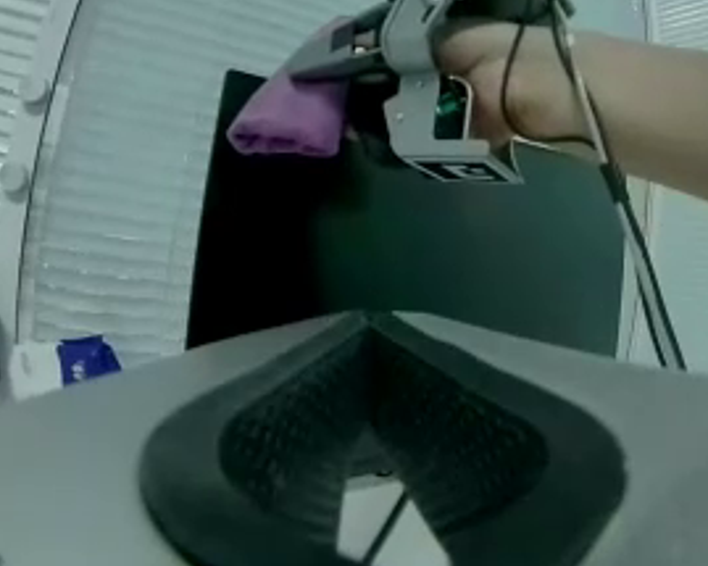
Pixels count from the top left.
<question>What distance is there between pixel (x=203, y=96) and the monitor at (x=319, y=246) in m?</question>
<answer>approx 0.240 m</answer>
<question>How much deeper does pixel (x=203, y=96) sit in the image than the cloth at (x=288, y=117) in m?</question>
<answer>Approximately 0.138 m.</answer>
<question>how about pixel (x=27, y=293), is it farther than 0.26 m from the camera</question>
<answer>Yes.</answer>
